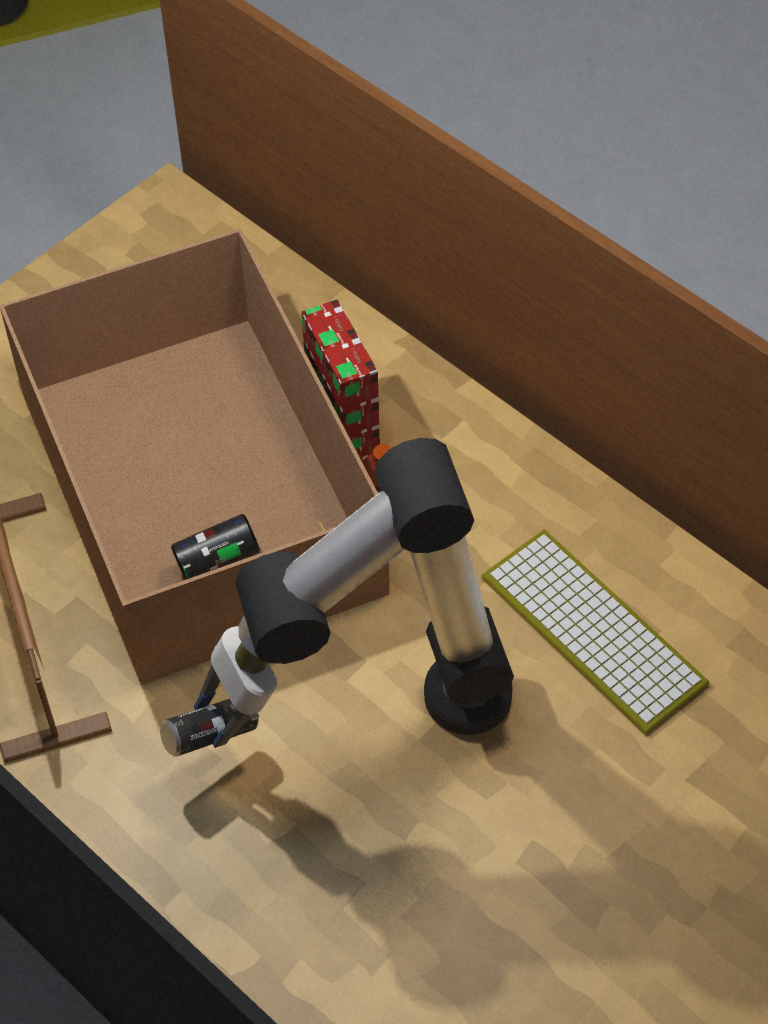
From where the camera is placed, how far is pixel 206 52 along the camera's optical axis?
3.31m

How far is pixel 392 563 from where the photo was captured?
3.07 metres

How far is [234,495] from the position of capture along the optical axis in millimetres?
3148

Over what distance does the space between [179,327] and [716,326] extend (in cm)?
95.5

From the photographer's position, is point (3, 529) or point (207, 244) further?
point (207, 244)

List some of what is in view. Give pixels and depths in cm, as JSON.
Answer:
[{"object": "box", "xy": [344, 372], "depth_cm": 300.8}, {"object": "keyboard", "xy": [595, 631], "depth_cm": 297.8}]

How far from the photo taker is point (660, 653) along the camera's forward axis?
295.5 cm

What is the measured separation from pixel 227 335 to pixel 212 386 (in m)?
0.11

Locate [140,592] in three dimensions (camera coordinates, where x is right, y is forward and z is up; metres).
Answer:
(-0.372, 3.046, -0.123)

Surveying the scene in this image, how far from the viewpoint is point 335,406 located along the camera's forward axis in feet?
10.12

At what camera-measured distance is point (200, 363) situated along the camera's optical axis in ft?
10.83

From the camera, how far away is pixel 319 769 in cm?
287.2

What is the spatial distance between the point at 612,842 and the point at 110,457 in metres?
1.02

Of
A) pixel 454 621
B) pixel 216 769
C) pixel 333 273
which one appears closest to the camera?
pixel 454 621

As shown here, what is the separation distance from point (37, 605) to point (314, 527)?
17.37 inches

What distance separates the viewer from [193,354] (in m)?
3.31

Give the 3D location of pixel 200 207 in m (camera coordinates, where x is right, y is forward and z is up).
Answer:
(-0.322, 3.508, 0.535)

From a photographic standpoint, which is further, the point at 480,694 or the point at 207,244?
the point at 207,244
